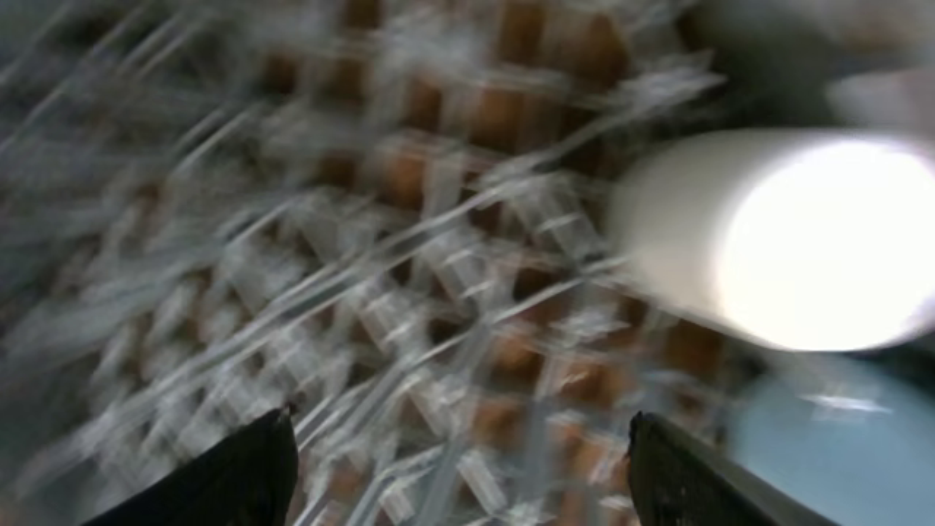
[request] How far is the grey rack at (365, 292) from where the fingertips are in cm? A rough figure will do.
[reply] 17 cm
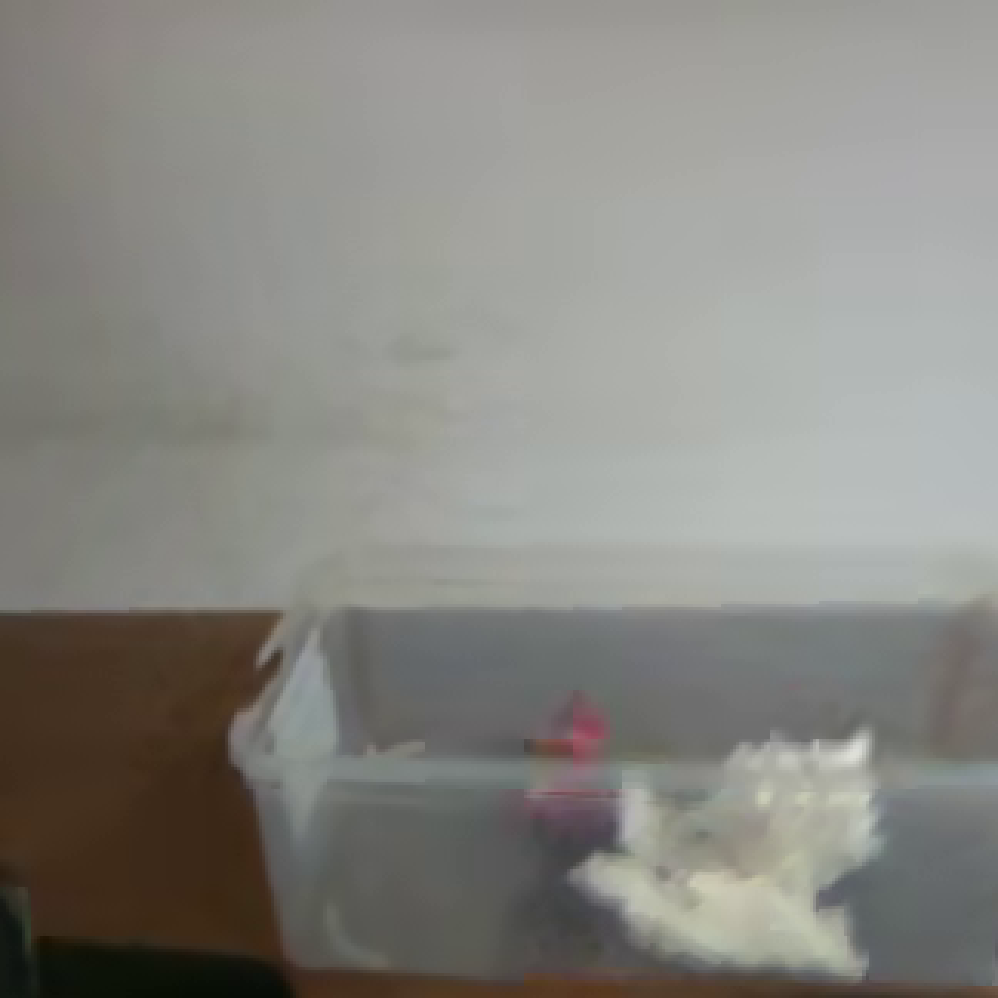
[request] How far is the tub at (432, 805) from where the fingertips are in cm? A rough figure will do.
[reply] 23 cm
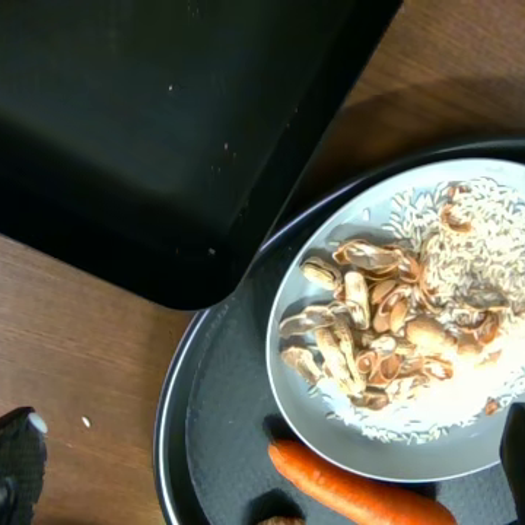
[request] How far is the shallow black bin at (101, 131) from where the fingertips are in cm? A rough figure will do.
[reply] 17 cm
